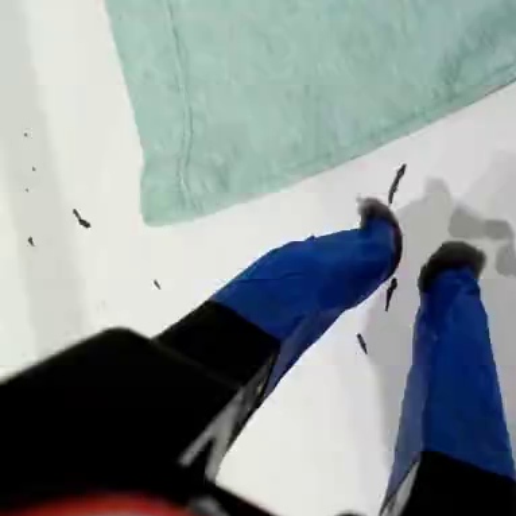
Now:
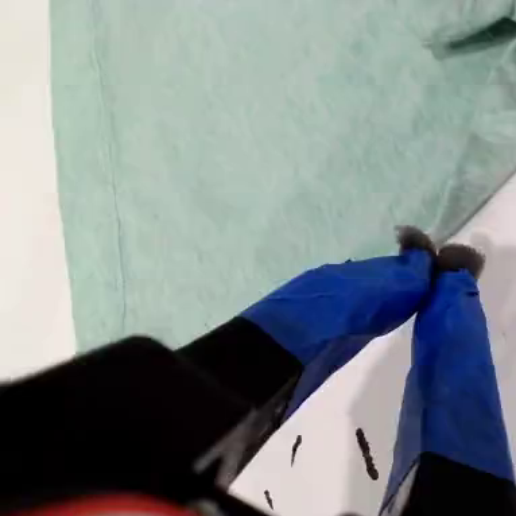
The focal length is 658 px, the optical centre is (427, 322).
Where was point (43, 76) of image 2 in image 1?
out of view
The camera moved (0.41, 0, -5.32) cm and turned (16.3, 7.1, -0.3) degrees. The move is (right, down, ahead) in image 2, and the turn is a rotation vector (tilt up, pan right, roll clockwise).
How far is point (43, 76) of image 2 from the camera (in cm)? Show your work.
Match in image 1: out of view, so can't triangulate
Depth ≈ 29.4 cm
